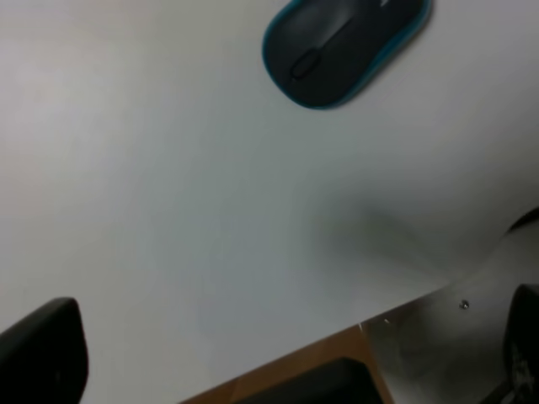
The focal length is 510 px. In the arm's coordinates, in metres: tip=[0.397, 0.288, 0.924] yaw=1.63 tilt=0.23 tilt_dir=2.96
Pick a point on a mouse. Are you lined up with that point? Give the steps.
Mouse: pixel (324, 46)
Going straight down, the gripper lands at: (260, 197)
Offset right in the image: about 0.034 m
Offset up in the image: about 0.085 m
Image right, in the arm's axes = (cos(yaw), sin(yaw)) = (cos(1.63), sin(1.63)) = (-0.059, 0.998)
Image up, in the arm's axes = (-sin(yaw), cos(yaw)) = (-0.998, -0.059)
Move = offset right * image right + offset up * image up = 0.034 * (-0.059, 0.998) + 0.085 * (-0.998, -0.059) = (-0.087, 0.029) m
Goal = tip + move = (0.397, 0.288) + (-0.087, 0.029) = (0.310, 0.317) m
Length of the move = sqrt((-0.087)^2 + 0.029^2) = 0.092 m
Lined up (within 0.02 m)? 0.092 >= 0.02, so no
